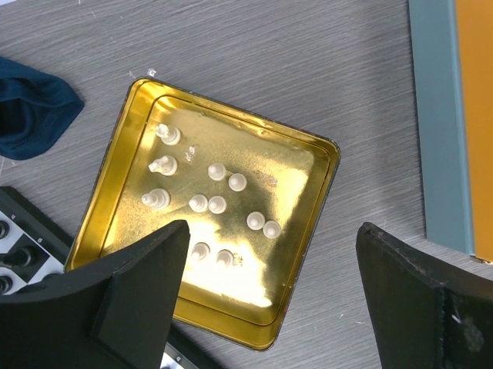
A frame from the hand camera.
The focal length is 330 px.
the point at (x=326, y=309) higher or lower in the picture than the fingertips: Lower
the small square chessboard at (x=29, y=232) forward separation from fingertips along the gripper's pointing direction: 7 cm
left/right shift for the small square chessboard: Left 21 cm
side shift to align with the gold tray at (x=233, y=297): Left 3 cm
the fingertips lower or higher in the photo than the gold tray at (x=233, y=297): Higher
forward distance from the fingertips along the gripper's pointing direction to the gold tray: 3 cm
